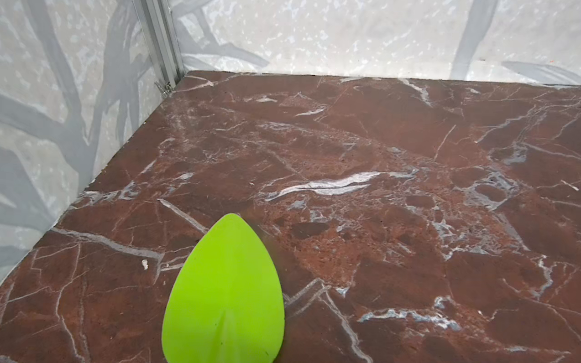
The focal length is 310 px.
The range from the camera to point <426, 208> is 24.2 cm.
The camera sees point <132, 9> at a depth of 39.6 cm.
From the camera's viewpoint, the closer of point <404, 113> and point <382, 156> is point <382, 156>.
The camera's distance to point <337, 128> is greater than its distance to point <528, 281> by 12.1 cm.
